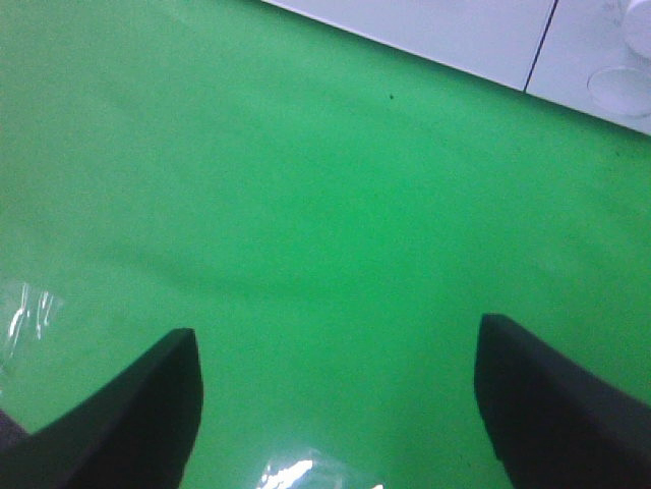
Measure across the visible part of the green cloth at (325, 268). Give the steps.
Real span ~ 25.6 cm
Edges: (325, 26), (325, 452)
Apparent span = 452 - 26 = 426 px
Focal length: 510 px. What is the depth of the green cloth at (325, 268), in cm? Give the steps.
Distance = focal length * real span / apparent span = 510 * 25.6 / 426 = 30.6 cm
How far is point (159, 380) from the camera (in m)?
0.11
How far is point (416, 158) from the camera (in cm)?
29.9
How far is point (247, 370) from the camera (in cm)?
27.3
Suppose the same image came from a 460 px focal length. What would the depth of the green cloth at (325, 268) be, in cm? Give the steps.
Distance = focal length * real span / apparent span = 460 * 25.6 / 426 = 27.6 cm
